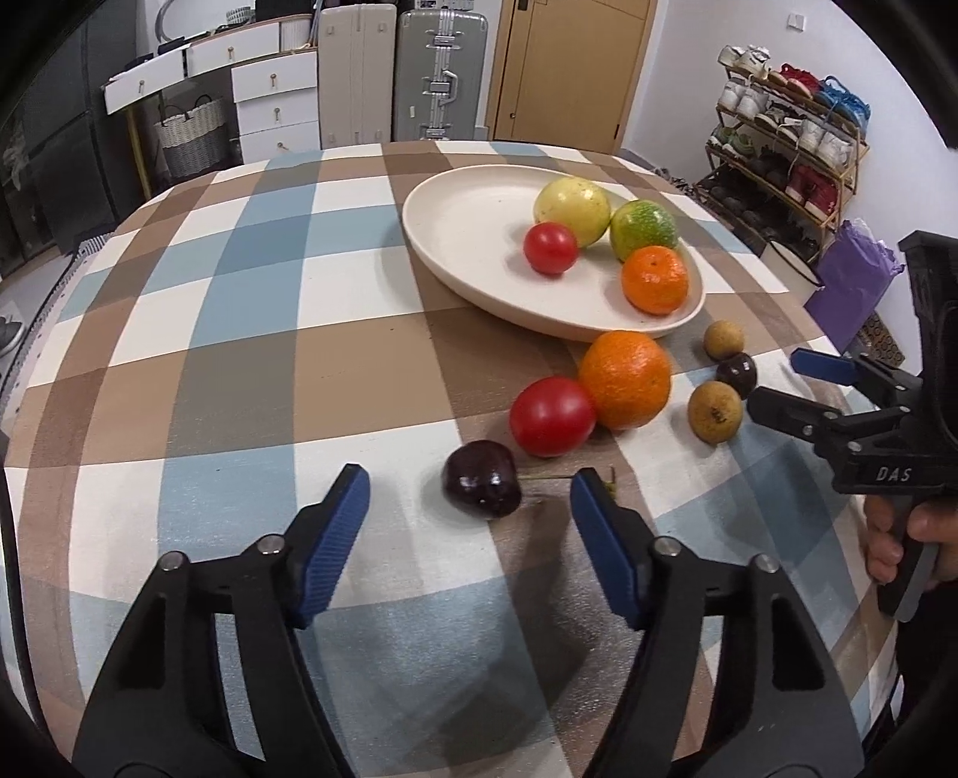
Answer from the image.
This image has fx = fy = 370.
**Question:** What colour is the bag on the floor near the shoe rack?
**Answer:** The bag near the shoe rack is purple.

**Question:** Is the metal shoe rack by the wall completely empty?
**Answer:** No, the rack by the wall is full of shoes.

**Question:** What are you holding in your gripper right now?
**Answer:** Nothing, the jaws are open.

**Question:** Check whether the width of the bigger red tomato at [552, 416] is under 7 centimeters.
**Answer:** yes

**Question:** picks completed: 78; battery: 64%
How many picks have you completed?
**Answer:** I have completed 78 picks.

